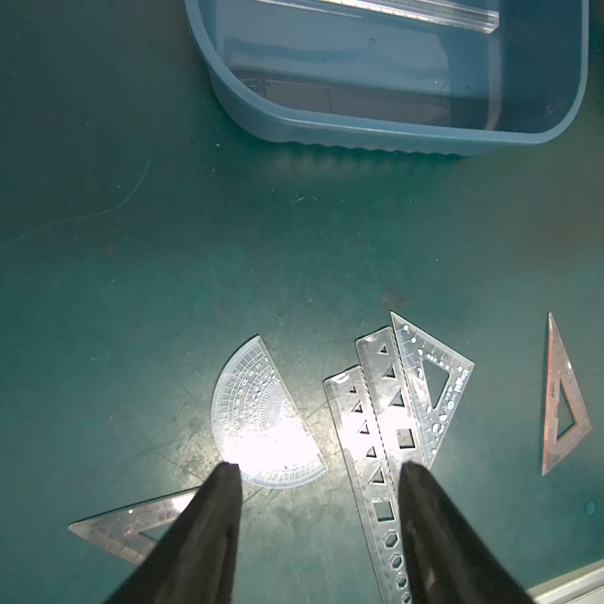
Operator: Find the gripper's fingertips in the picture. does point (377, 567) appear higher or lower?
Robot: lower
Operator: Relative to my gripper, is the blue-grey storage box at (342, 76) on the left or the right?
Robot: right
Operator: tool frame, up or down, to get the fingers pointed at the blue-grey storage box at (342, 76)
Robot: up
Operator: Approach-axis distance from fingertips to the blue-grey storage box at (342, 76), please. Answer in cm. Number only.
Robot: 20.9
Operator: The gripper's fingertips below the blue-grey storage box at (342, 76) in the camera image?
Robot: yes
